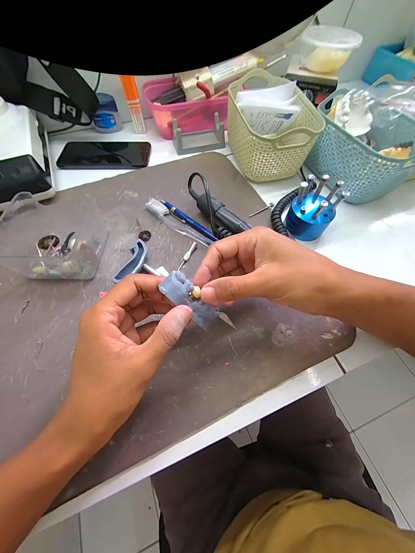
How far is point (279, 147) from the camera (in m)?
0.31
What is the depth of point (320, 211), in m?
0.25
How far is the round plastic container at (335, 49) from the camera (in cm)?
37.6
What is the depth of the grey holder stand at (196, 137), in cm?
39.2
